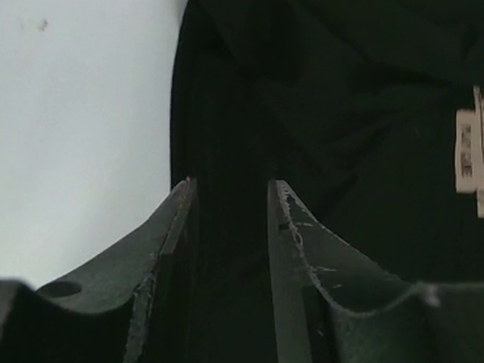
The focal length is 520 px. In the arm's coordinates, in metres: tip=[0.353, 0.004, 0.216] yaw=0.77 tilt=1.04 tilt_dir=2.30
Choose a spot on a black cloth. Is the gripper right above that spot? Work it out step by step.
Black cloth: at (333, 88)
Going straight down, the gripper lands at: (214, 205)
Gap right in the image ≈ 0.079 m
Gap up in the image ≈ 0.076 m
Image right, in the arm's axes = (cos(yaw), sin(yaw)) = (cos(0.77), sin(0.77)) = (0.718, 0.696)
Image up, in the arm's axes = (-sin(yaw), cos(yaw)) = (-0.696, 0.718)
Move = gap right · image right + gap up · image up = 0.079 · (0.718, 0.696) + 0.076 · (-0.696, 0.718) = (0.004, 0.110) m
Goal = tip + move = (0.353, 0.004) + (0.004, 0.110) = (0.357, 0.114) m
Distance to move = √(0.004² + 0.110²) = 0.110 m
Lined up (within 0.02 m)? 0.110 ≥ 0.02, so no
